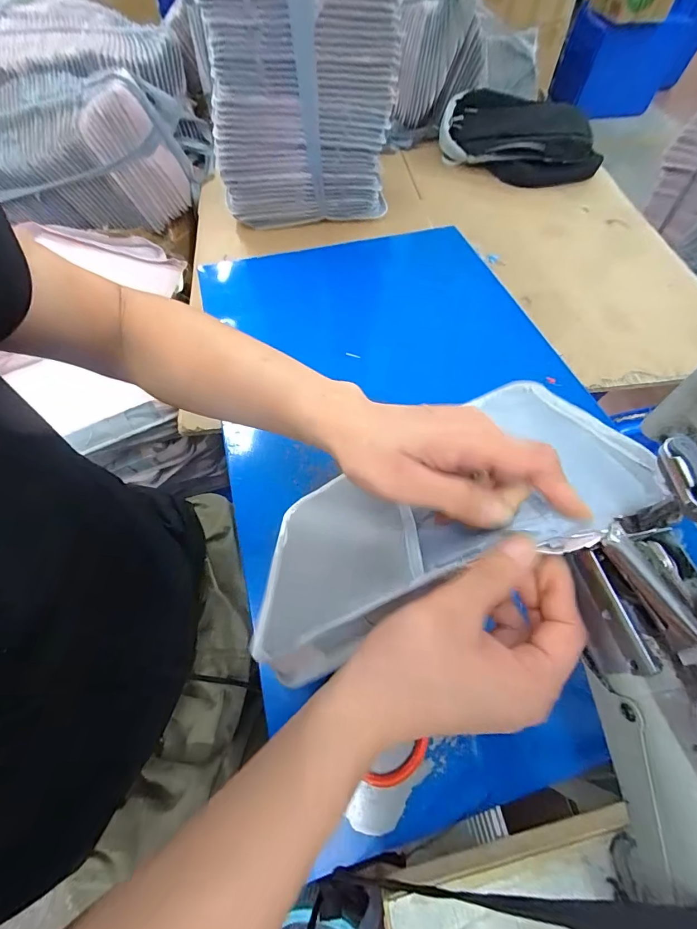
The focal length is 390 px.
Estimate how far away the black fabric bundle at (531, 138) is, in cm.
104.7
